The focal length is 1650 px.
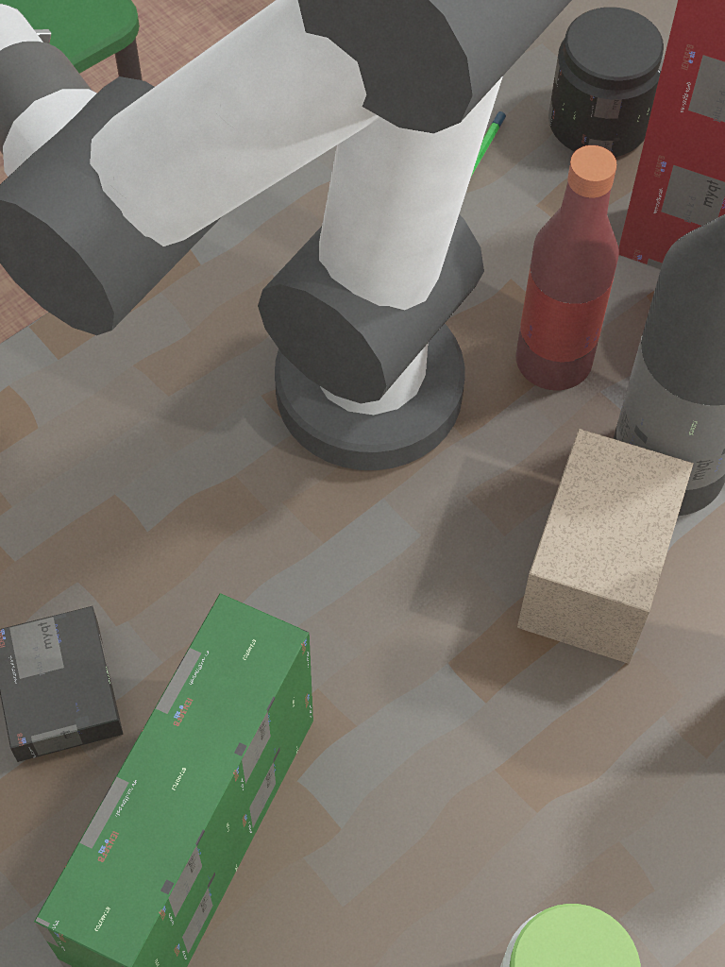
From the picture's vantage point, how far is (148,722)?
0.969 metres

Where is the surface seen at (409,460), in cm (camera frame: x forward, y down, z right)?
(122.3, -1.7, 3.5)

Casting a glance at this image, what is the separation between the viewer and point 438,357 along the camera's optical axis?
123.5 centimetres

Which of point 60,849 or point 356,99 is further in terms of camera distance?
point 60,849

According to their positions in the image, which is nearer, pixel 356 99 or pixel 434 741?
pixel 356 99

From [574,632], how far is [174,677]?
0.304 m

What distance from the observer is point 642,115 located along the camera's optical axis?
52.61 inches

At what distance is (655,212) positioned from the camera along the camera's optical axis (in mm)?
1265

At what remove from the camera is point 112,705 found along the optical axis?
3.627 feet

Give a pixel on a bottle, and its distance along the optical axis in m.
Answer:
(570,278), 1.140 m

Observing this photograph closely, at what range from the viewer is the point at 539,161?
137.3cm

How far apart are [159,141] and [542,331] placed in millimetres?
373

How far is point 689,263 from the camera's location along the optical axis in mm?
1006

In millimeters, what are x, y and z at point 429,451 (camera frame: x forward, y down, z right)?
(1231, -24, 50)

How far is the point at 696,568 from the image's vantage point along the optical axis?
1.191 meters

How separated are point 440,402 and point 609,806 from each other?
31.7 cm

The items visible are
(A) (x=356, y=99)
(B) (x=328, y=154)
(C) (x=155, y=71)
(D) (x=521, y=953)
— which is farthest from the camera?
(C) (x=155, y=71)

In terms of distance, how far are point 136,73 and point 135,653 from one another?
3.469ft
